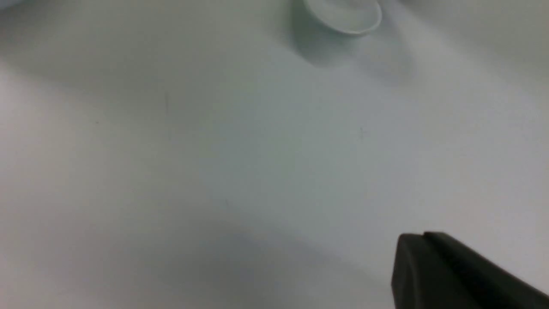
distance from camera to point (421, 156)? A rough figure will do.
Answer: about 9 inches
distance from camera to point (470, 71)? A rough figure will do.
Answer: about 9 inches
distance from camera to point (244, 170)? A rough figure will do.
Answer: about 8 inches
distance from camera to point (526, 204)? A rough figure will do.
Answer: about 9 inches
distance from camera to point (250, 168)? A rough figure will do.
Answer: about 8 inches
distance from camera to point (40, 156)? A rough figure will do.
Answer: about 8 inches
